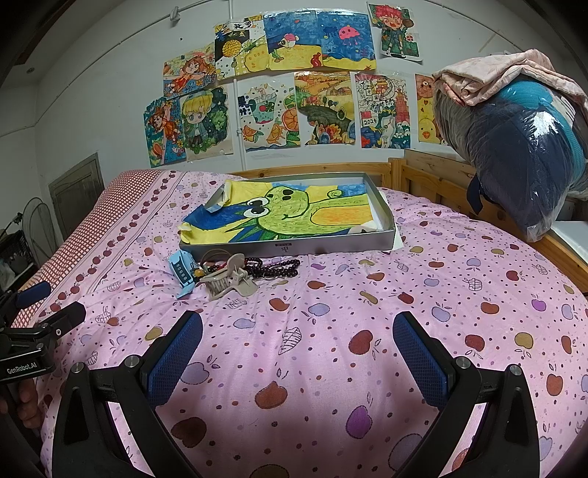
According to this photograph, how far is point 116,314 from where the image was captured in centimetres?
18.6

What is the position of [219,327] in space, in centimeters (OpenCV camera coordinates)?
(-5.8, 6.2, 16.0)

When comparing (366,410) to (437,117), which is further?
(437,117)

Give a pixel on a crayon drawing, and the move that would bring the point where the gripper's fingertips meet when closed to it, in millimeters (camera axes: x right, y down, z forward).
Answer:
[294, 213], offset (-2, -103, 307)

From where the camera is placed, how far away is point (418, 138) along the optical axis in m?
0.907

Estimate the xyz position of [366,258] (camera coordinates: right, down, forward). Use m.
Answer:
(0.093, 0.014, 0.283)

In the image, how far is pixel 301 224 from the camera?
0.405 meters

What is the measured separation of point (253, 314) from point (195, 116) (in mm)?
1096

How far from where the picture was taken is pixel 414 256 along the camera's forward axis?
0.271 metres

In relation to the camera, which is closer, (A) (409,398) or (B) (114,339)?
(A) (409,398)

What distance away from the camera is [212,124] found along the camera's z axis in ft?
3.000

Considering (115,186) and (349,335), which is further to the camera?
(115,186)

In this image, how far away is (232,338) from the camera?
0.145 metres

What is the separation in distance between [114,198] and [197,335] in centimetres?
51.5

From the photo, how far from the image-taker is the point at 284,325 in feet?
0.530

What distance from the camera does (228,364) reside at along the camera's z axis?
12.7 cm

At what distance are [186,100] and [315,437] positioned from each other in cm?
124.9

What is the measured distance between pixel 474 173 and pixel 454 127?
0.466 ft
